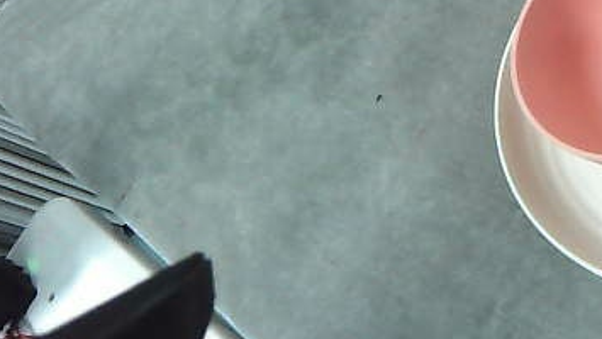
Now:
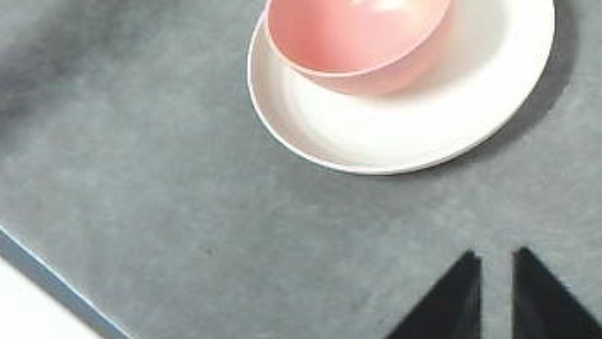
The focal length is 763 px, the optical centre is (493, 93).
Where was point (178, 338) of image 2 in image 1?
out of view
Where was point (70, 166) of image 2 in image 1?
[205, 181]
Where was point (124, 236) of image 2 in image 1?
[256, 250]
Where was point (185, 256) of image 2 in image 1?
[311, 269]
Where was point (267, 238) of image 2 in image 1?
[385, 244]
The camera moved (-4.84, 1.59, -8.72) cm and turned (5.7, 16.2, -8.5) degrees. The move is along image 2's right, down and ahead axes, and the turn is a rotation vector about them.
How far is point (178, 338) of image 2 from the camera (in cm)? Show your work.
In image 1: out of view, so can't triangulate
Depth by eye ≈ 43.0 cm
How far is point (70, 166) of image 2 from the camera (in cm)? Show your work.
In image 1: (205, 181)
Lens distortion: small
Without the rotation = (205, 181) rotated by (-5.7, -16.2, 8.5) degrees = (-105, 211)
Disparity in x = -105 - 70 = -175 px
Pixels from centre = -105 - 493 = -598 px
Depth = (focal length · move right - pixels from centre · move ahead) / disparity = (763 · (-4.84) - (-598) · (-8.72)) / (-175) = (-3692.92 - 5214.56) / (-175) = -8907.48 / (-175) = 50.9 cm
